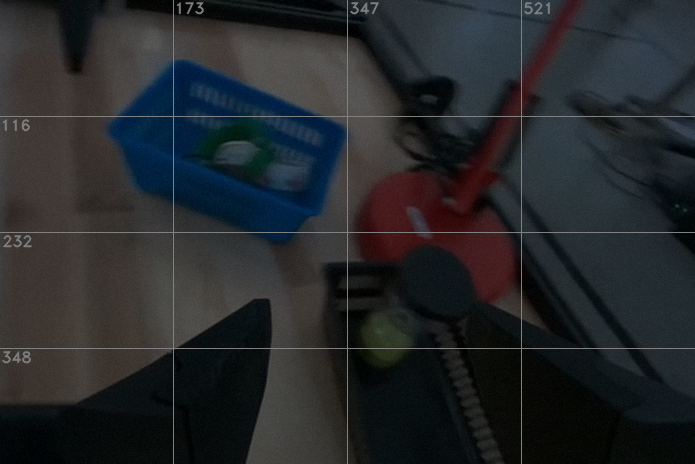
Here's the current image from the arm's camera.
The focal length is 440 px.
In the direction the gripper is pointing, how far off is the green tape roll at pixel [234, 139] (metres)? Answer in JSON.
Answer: {"estimate_m": 0.275}
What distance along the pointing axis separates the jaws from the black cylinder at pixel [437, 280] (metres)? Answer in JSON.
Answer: {"estimate_m": 0.121}
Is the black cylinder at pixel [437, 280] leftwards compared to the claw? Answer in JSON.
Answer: {"estimate": false}
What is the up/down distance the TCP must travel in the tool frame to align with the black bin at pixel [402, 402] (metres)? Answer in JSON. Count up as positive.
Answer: {"up_m": -0.150}
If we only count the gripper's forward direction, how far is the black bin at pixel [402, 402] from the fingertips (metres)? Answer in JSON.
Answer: {"estimate_m": 0.146}
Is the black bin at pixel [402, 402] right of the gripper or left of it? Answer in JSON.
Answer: {"estimate": "right"}
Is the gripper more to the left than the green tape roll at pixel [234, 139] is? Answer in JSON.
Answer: {"estimate": false}
